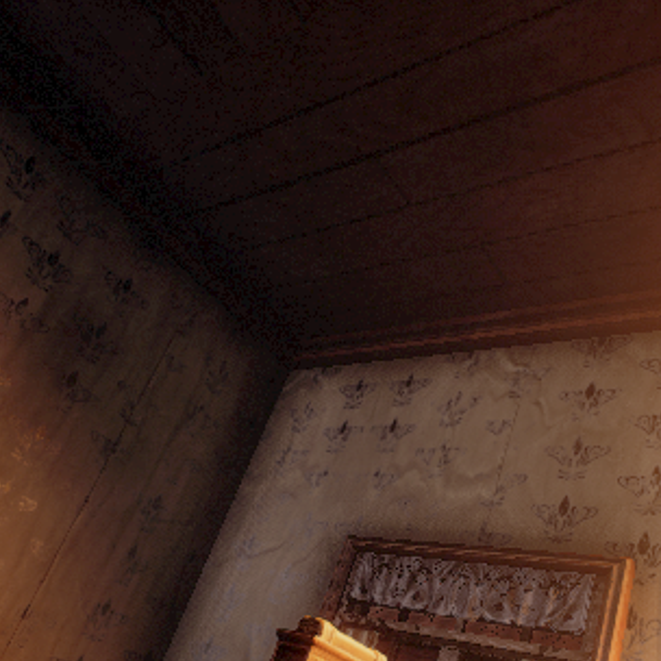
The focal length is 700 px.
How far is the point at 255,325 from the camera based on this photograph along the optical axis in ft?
16.0

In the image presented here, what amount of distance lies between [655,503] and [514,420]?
0.94 meters

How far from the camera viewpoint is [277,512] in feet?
14.1

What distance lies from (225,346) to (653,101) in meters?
2.94

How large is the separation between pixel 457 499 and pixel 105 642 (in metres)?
2.16

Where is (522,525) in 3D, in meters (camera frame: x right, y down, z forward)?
(0.94, 0.95, 3.19)

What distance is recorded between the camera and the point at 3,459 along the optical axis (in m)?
3.62

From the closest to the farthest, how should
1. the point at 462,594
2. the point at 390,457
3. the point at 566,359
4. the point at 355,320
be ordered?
the point at 462,594, the point at 566,359, the point at 390,457, the point at 355,320

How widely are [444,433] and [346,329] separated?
4.13 feet

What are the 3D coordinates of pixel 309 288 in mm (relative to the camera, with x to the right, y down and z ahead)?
(-109, -230, 4657)

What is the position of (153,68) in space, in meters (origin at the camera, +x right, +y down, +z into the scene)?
(-0.81, -1.18, 3.72)

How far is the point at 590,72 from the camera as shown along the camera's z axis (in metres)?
2.86

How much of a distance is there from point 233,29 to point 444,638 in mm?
2841

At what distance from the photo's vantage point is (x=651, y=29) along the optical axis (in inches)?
104

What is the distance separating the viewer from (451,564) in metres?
3.21

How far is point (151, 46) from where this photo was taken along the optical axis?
3.63 m

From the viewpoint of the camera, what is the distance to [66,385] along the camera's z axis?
393 cm

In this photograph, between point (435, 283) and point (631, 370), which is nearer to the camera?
point (631, 370)

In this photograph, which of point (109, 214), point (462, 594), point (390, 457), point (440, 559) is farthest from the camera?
point (109, 214)

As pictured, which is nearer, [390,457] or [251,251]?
[390,457]

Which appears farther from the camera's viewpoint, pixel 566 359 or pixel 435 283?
pixel 435 283

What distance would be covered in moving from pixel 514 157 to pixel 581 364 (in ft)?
3.66

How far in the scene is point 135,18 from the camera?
3.54 metres
